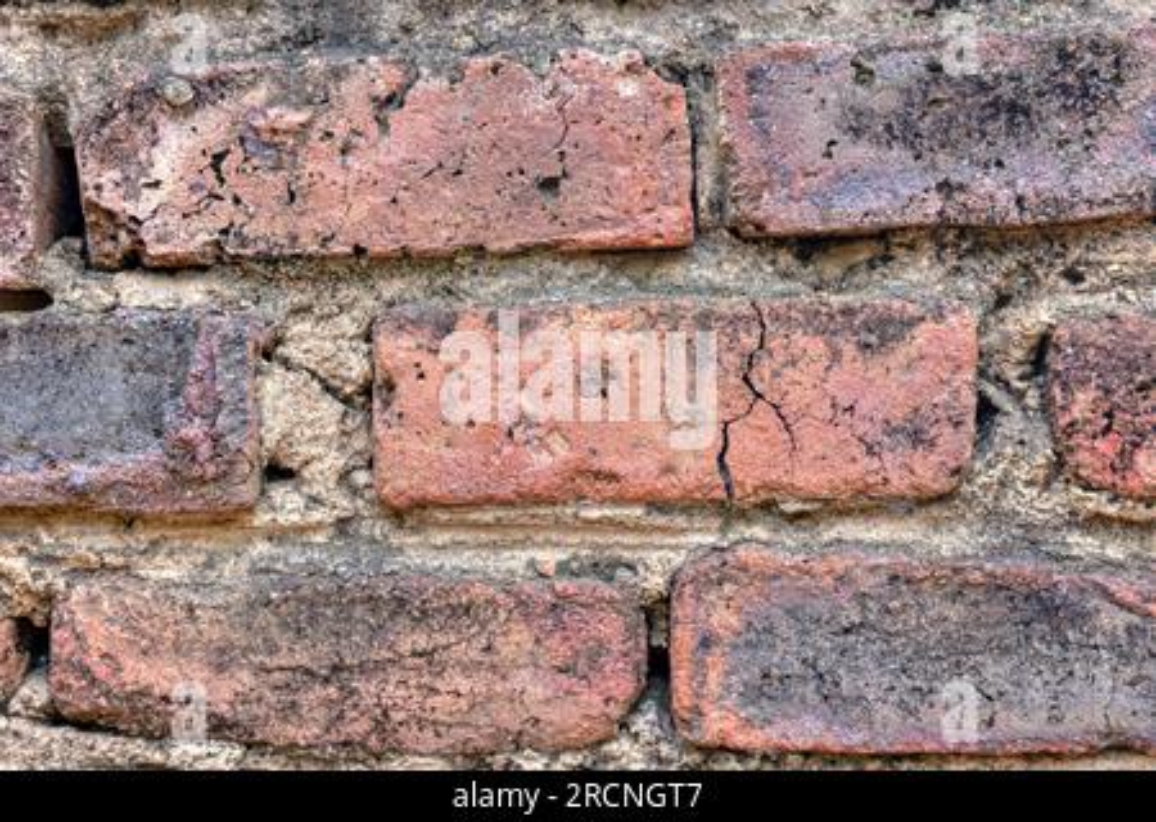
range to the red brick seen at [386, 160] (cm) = 71.4
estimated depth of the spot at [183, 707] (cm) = 73.4
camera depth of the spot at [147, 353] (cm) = 72.2
